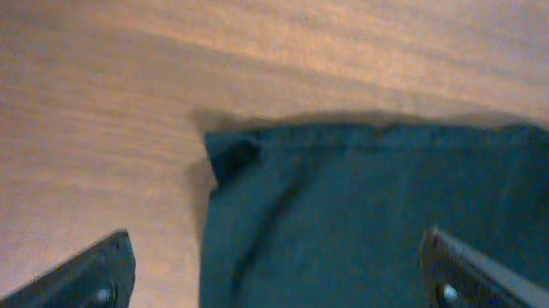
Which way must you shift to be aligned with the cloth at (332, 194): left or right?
Right
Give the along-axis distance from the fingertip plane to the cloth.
About 6.3in
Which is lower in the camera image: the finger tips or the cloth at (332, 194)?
The finger tips
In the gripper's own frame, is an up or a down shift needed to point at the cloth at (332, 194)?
Down
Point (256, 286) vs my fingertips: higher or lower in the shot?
Lower
